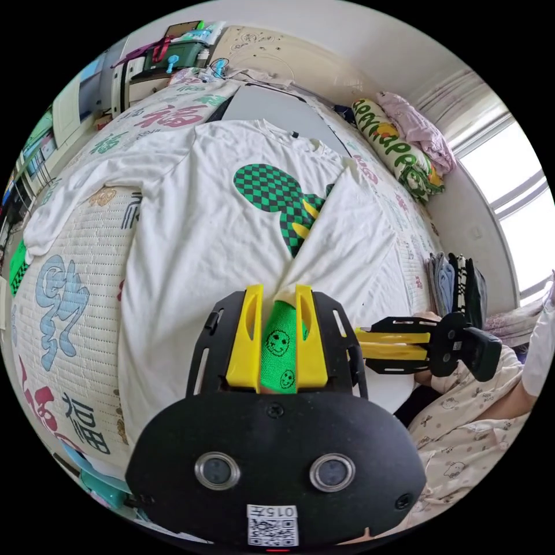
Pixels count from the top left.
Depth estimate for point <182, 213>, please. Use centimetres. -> 23.1 cm
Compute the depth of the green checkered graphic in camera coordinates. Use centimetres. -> 30.9 cm
